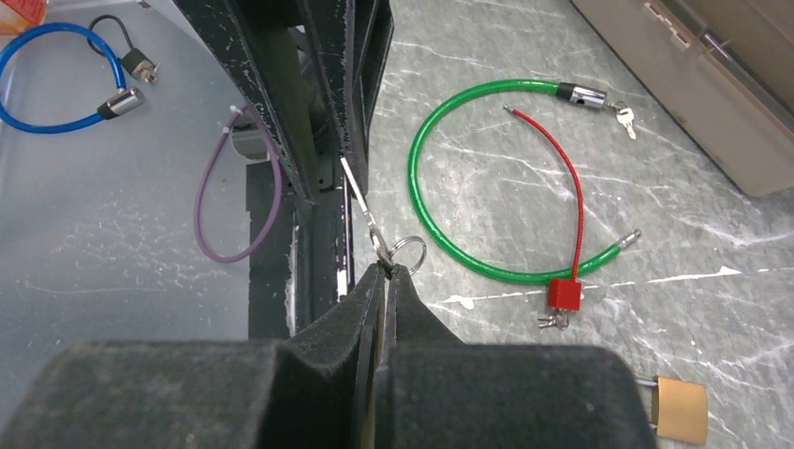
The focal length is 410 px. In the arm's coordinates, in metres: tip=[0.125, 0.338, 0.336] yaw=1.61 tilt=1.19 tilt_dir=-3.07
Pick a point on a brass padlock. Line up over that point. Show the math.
Brass padlock: pixel (679, 399)
Spot straight below the gripper: (428, 330)
Gap right in the image ≈ 0.251 m
Gap up in the image ≈ -0.072 m
Image right, in the arm's axes = (cos(yaw), sin(yaw)) = (cos(1.61), sin(1.61)) = (-0.039, 0.999)
Image up, in the arm's axes = (-sin(yaw), cos(yaw)) = (-0.999, -0.039)
Move = gap right × image right + gap up × image up = 0.251 × (-0.039, 0.999) + (-0.072) × (-0.999, -0.039) = (0.062, 0.254) m
Target = tip + move = (0.125, 0.338) + (0.062, 0.254) = (0.187, 0.592) m
Distance to move = √(0.062² + 0.254²) = 0.261 m
Lined up to begin with (within 0.02 m)? 0.261 ≥ 0.02, so no
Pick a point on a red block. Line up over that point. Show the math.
Red block: pixel (564, 287)
Spot straight below the gripper: (428, 330)
Gap right in the image ≈ 0.147 m
Gap up in the image ≈ 0.040 m
Image right, in the arm's axes = (cos(yaw), sin(yaw)) = (cos(1.61), sin(1.61)) = (-0.039, 0.999)
Image up, in the arm's axes = (-sin(yaw), cos(yaw)) = (-0.999, -0.039)
Move = gap right × image right + gap up × image up = 0.147 × (-0.039, 0.999) + 0.040 × (-0.999, -0.039) = (-0.046, 0.145) m
Target = tip + move = (0.125, 0.338) + (-0.046, 0.145) = (0.079, 0.483) m
Distance to move = √((-0.046)² + 0.145²) = 0.152 m
Lined up to begin with (within 0.02 m)? 0.152 ≥ 0.02, so no
